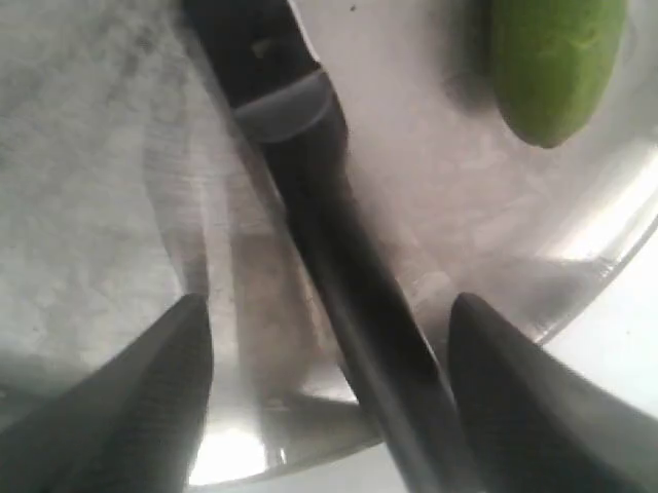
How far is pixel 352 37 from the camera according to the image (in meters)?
0.12

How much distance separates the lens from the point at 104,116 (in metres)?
0.12

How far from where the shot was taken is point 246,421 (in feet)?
0.51

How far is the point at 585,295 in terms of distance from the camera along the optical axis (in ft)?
0.57

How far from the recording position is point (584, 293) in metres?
0.17

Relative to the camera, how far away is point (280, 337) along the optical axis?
0.482 ft

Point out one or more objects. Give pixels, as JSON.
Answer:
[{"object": "knife handle", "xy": [339, 236]}]

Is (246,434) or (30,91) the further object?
(246,434)

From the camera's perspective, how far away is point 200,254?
0.13 m

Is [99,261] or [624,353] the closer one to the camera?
[99,261]

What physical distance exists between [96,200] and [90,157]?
0.034ft

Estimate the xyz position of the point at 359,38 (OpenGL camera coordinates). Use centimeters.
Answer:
(0.8, 4.5, -12.4)

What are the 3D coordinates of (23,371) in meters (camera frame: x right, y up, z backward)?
(-0.078, -0.038, -0.131)

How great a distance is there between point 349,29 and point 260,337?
0.09 metres

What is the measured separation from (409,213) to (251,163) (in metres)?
0.05

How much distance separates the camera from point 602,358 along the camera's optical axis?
18.8 cm

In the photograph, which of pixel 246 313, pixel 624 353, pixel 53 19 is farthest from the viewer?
pixel 624 353

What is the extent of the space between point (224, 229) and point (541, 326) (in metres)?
0.11
